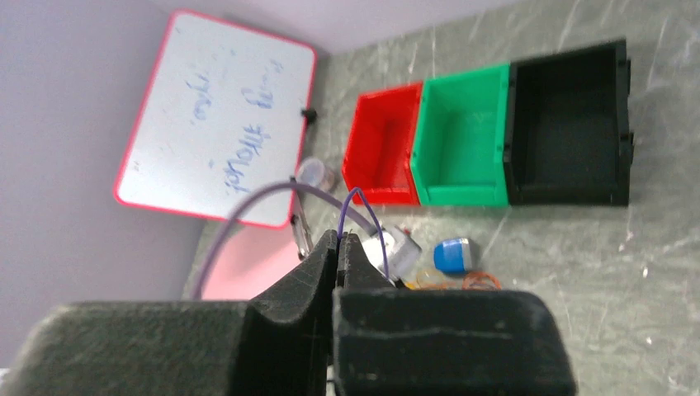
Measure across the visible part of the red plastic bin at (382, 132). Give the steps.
Physical size: about 18.0 cm
Edge pixels: (380, 203), (383, 90)
Size in the image = sqrt((383 - 380)^2 + (203 - 90)^2) = 113 px
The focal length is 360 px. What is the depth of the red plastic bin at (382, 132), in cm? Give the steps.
Depth = focal length * physical size / size in the image = 360 * 18.0 / 113 = 57.3 cm
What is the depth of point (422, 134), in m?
0.500
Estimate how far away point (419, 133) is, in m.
0.500
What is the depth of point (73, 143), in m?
0.683
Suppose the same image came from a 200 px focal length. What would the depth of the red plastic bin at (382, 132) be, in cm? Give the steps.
Depth = focal length * physical size / size in the image = 200 * 18.0 / 113 = 31.9 cm
